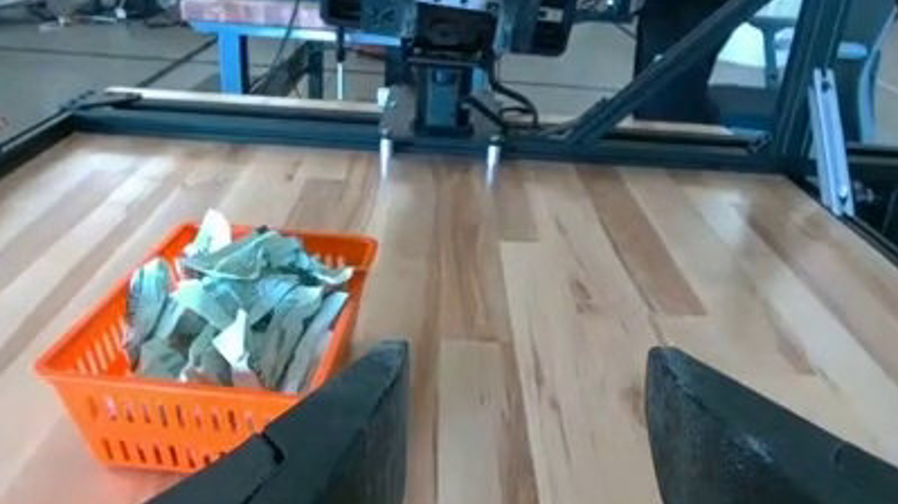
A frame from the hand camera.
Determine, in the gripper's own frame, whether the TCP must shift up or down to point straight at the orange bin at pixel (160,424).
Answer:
In the gripper's frame, pointing straight at the orange bin at pixel (160,424) requires the gripper to move down.
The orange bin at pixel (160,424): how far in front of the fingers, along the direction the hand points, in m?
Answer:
Along where the gripper points, the separation between its tips and the orange bin at pixel (160,424) is 0.155 m.
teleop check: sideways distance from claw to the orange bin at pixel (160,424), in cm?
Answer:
The TCP must translate sideways to align with the orange bin at pixel (160,424), by 13.6 cm left.
